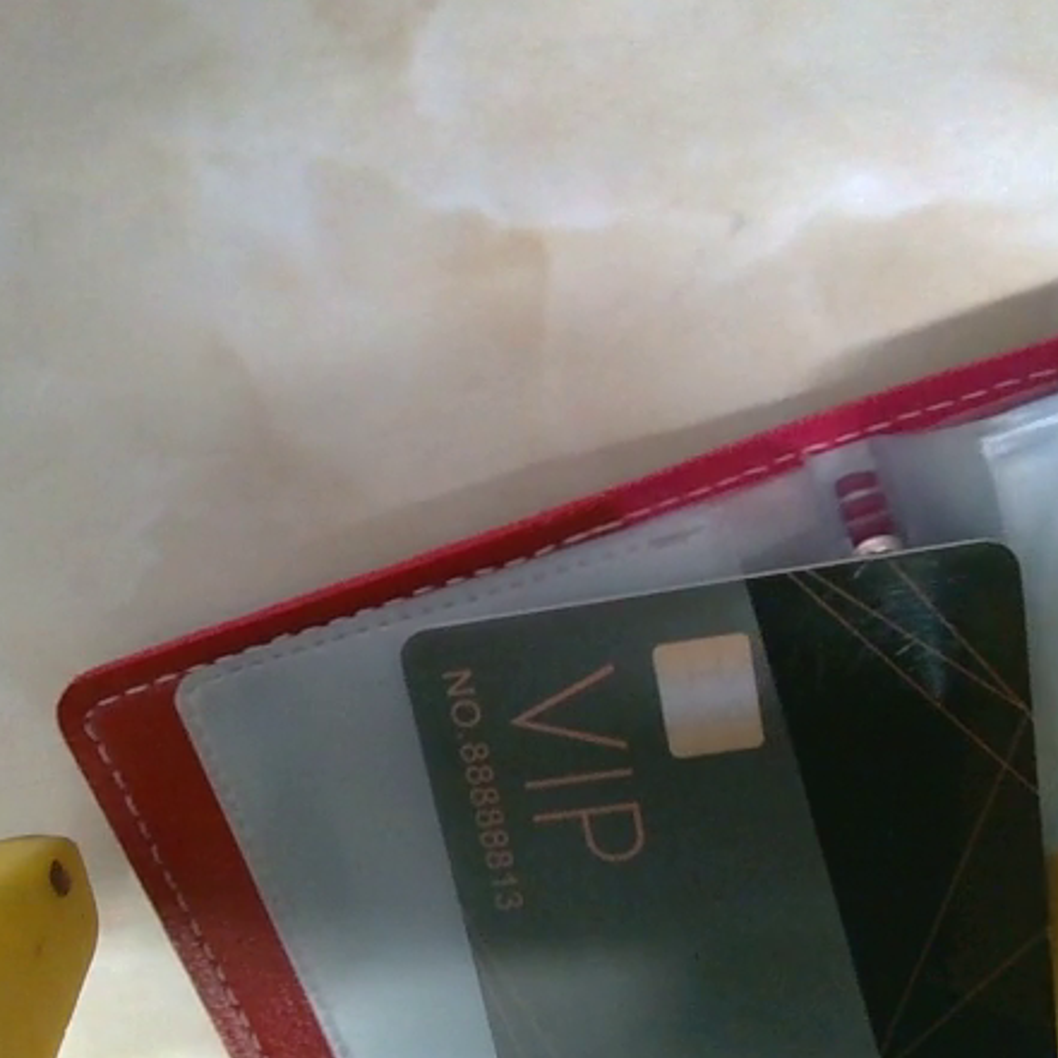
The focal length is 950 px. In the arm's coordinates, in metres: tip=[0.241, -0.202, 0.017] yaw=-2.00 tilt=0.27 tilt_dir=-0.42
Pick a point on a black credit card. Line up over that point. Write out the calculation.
Black credit card: at (759, 876)
Spot straight below the gripper: (558, 892)
Error right in the image ~ 0.019 m
Error up in the image ~ 0.004 m
Image right, in the arm's axes = (cos(yaw), sin(yaw)) = (cos(-2.00), sin(-2.00)) = (-0.416, -0.909)
Image up, in the arm's axes = (-sin(yaw), cos(yaw)) = (0.909, -0.416)
Move = error right * image right + error up * image up = 0.019 * (-0.416, -0.909) + 0.004 * (0.909, -0.416) = (-0.004, -0.019) m
Target = tip + move = (0.241, -0.202) + (-0.004, -0.019) = (0.237, -0.221) m
Length of the move = sqrt((-0.004)**2 + (-0.019)**2) = 0.019 m
Already lined up (within 0.02 m)? 0.019 < 0.02, so yes
